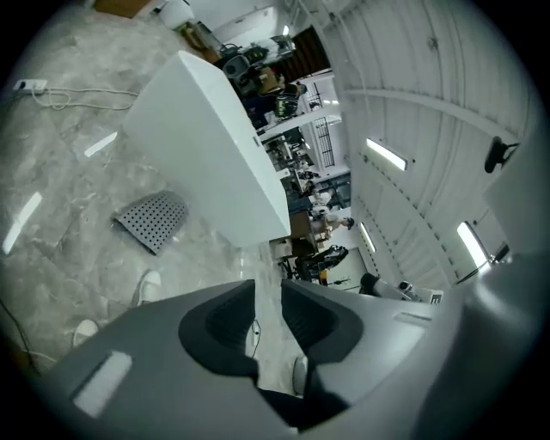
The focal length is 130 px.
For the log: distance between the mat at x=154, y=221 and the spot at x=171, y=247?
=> 0.21 meters
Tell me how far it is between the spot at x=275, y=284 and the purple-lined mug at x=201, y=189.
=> I can't answer that: there isn't a purple-lined mug in the photo.
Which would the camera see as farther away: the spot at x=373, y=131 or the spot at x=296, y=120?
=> the spot at x=296, y=120
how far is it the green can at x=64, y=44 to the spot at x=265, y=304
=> I don't see the green can anywhere in the frame.
